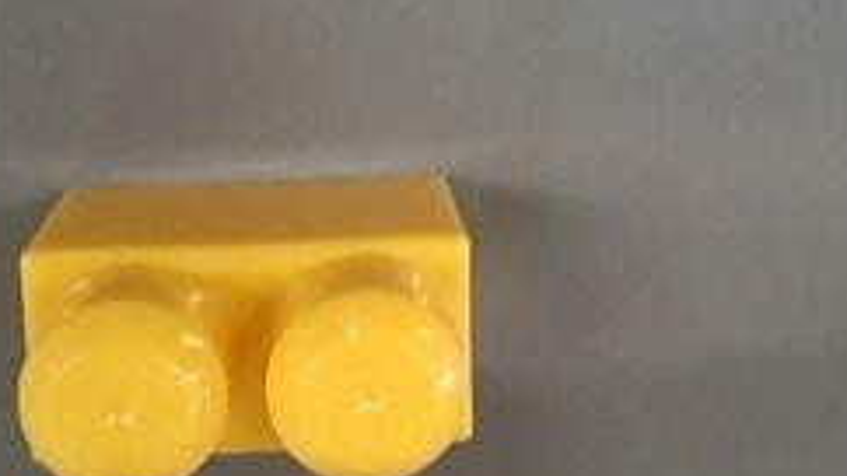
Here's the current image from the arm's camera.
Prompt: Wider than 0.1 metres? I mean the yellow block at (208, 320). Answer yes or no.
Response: no

